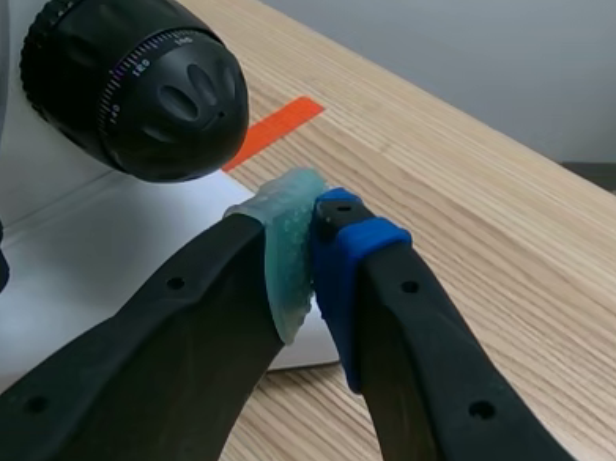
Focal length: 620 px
Question: How far away does the point at [533, 427] sit from the point where this was shot?
(A) 1.6 centimeters
(B) 3.2 centimeters
(C) 6.3 centimeters
Answer: C

Question: Would you say the point at [463, 389] sits under 4.2 centimeters away from the camera?
(A) No
(B) Yes
Answer: A

Question: Which one's further back, the point at [452, 10] or the point at [315, 389]?
(A) the point at [452, 10]
(B) the point at [315, 389]
Answer: A

Question: In terms of distance to the camera, which is greater: the point at [612, 178] or the point at [117, 103]?
(A) the point at [612, 178]
(B) the point at [117, 103]
Answer: A

